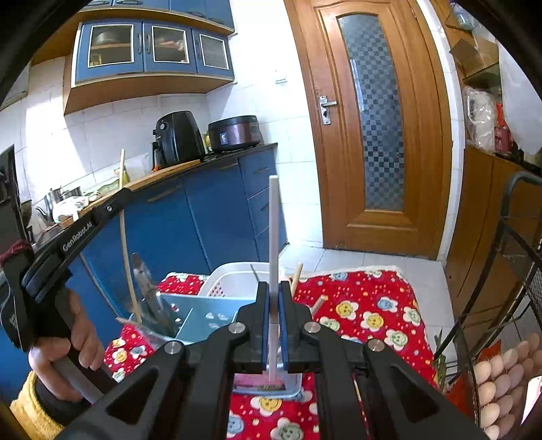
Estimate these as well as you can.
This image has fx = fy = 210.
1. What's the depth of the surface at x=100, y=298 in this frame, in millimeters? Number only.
472
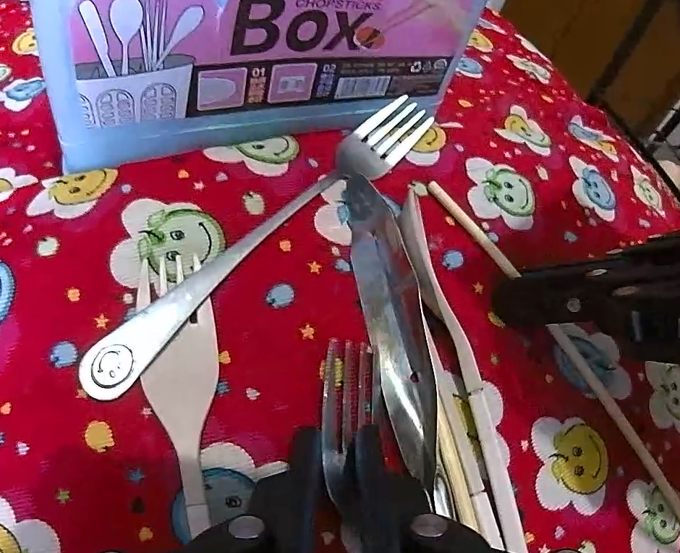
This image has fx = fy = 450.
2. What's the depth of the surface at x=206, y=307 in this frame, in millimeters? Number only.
137
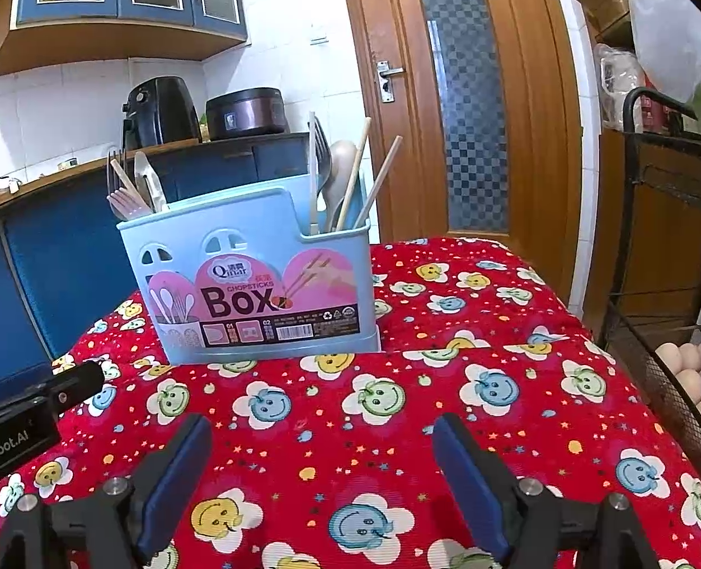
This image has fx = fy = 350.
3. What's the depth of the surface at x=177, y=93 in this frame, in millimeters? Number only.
908
